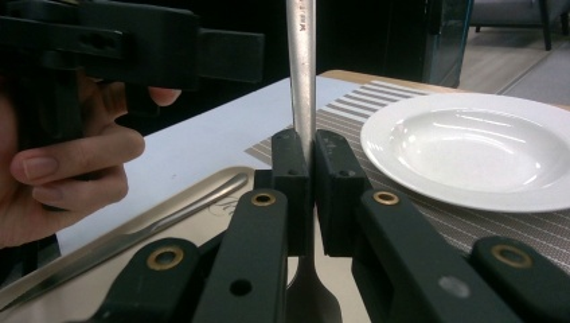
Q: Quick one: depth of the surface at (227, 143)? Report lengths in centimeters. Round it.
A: It's roughly 42 cm from the lens.
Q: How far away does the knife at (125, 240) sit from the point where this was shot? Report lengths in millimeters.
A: About 275 mm.
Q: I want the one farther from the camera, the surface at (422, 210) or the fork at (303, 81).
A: That's the surface at (422, 210).
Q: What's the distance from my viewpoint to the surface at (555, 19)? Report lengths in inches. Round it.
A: It's about 97 in away.
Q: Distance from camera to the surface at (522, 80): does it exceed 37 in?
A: yes
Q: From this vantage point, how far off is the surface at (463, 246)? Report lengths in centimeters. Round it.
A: Estimated at 22 cm.
